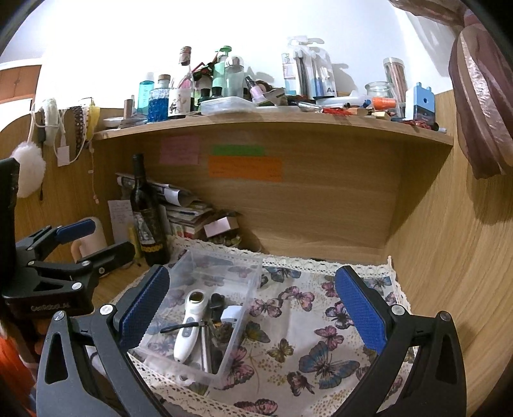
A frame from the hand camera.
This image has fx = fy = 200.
Q: If one person said the pink note at 177,149 is left of the orange note at 260,168 and another said the orange note at 260,168 is left of the pink note at 177,149, which claim would be wrong, the first claim or the second claim?
a. the second claim
b. the first claim
A: a.
Q: If the arm must grab whichever item is horizontally nearer the right edge of the image, which does it take, the pink note at 177,149 or the orange note at 260,168?
a. the orange note
b. the pink note
A: a.
